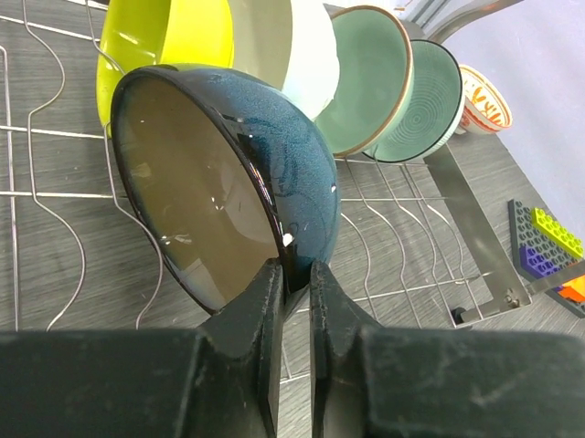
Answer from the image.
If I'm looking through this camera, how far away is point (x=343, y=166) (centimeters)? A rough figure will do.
41 centimeters.
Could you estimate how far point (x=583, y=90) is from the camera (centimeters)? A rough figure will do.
58 centimeters.
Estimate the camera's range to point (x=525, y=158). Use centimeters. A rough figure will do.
66 centimeters.
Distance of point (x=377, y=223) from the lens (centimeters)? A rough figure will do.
39 centimeters.
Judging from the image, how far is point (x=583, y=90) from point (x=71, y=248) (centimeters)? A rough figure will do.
70 centimeters.
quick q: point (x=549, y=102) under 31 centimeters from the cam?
No.
